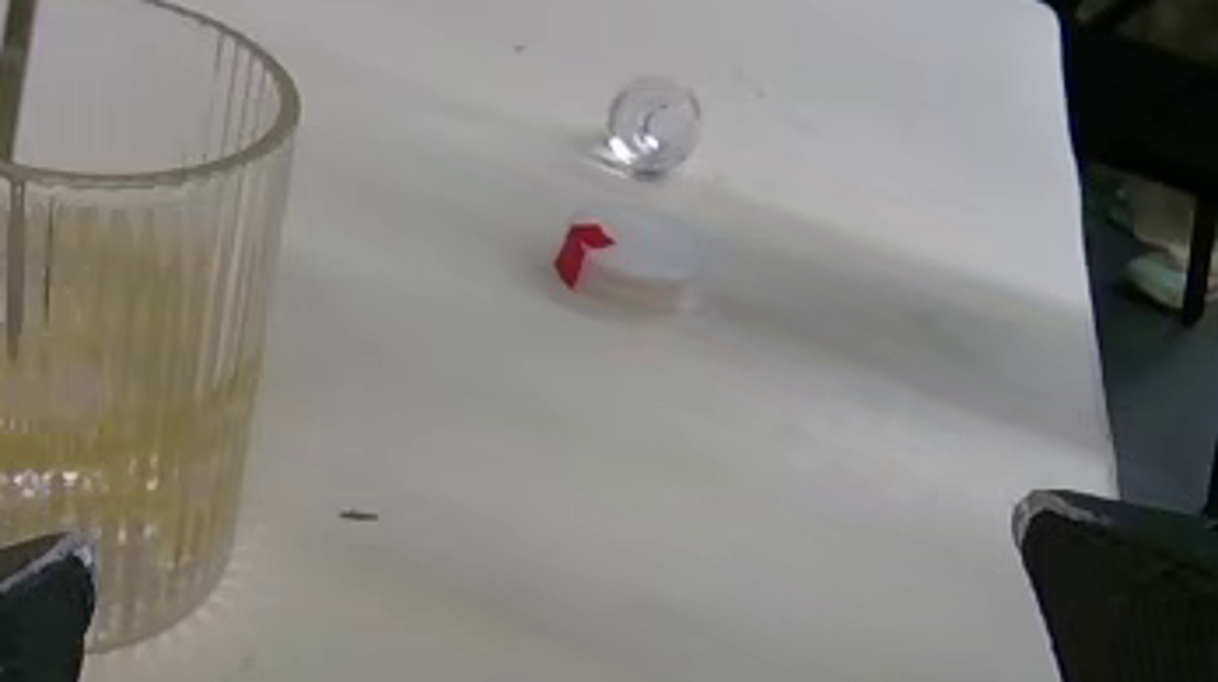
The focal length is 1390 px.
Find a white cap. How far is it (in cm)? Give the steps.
Pixel: (624, 257)
Edge pixels: (561, 243), (695, 270)
Span in pixels = sqrt((695 - 561)**2 + (270 - 243)**2) = 137 px
Actual span ~ 3.9 cm
Distance = focal length * actual span / span in pixels = 1390 * 3.9 / 137 = 39.6 cm
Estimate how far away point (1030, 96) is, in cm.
56.9
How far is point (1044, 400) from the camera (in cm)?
37.9
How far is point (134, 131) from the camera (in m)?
0.241
